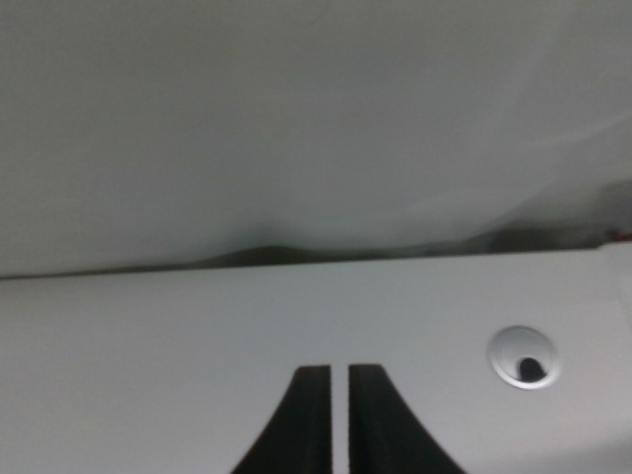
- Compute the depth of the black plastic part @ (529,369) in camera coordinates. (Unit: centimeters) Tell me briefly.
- About 51.8 cm from the camera.
